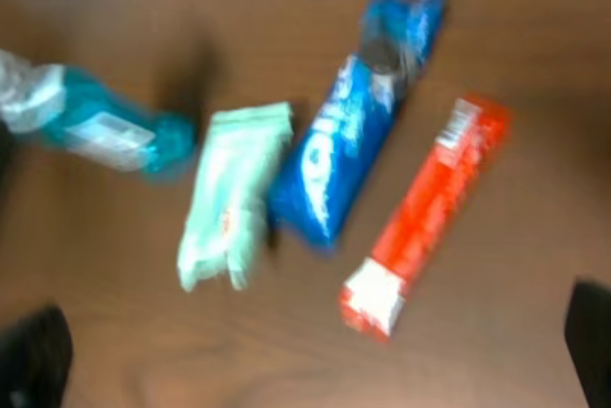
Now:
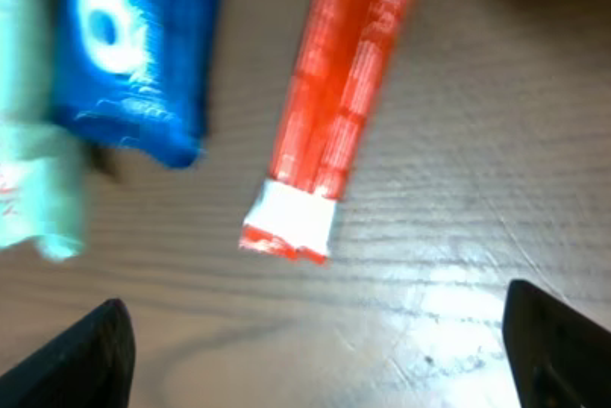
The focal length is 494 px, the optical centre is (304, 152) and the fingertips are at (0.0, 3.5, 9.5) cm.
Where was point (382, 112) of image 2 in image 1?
[440, 256]
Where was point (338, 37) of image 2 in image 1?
[428, 187]
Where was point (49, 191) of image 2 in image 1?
[246, 228]
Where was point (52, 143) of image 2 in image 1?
[258, 208]
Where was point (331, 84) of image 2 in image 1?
[416, 213]
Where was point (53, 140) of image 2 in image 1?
[260, 207]
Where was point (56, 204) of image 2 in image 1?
[246, 235]
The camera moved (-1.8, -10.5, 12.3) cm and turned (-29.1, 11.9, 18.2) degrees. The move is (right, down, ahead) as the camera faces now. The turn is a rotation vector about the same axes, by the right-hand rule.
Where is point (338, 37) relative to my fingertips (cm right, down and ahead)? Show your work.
In image 1: (428, 187)
Lens distortion: small
With the camera's turn undone = (428, 187) rotated by (29.1, -11.9, -18.2) degrees = (293, -101)
Disparity in y = -101 - 37 = -138 px
Pixels from centre = -101 - 152 = -253 px
Depth = (focal length * move down - pixels from centre * move ahead) / disparity = (494 * (-10.5) - (-253) * 12.3) / (-138) = (-5187 - (-3111.9)) / (-138) = -2075.1 / (-138) = 15.0 cm
Right of the camera = (x - centre x) * depth / focal length = (338 - 304) * 15.0 / 494 = 1.0 cm
Down from the camera = (y - centre y) * depth / focal length = (37 - 152) * 15.0 / 494 = -3.5 cm
Offset = (right, down, depth) - fingertips = (1.0, -3.5, 15.0) - (0.0, 3.5, 9.5) = (1.0, -7.0, 5.5) cm
Between the fingers? no
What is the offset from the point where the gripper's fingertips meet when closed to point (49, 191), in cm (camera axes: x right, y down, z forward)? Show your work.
In image 1: (246, 228)
Lens distortion: small
With the camera's turn undone = (246, 228) rotated by (29.1, -11.9, -18.2) degrees = (119, 4)
Disparity in y = 4 - 191 = -187 px
Pixels from centre = 4 - 152 = -148 px
Depth = (focal length * move down - pixels from centre * move ahead) / disparity = (494 * (-10.5) - (-148) * 12.3) / (-187) = (-5187 - (-1820.4)) / (-187) = -3366.6 / (-187) = 18.0 cm
Right of the camera = (x - centre x) * depth / focal length = (49 - 304) * 18.0 / 494 = -9.3 cm
Down from the camera = (y - centre y) * depth / focal length = (191 - 152) * 18.0 / 494 = 1.4 cm
Offset = (right, down, depth) - fingertips = (-9.3, 1.4, 18.0) - (0.0, 3.5, 9.5) = (-9.3, -2.1, 8.5) cm
Between the fingers? no
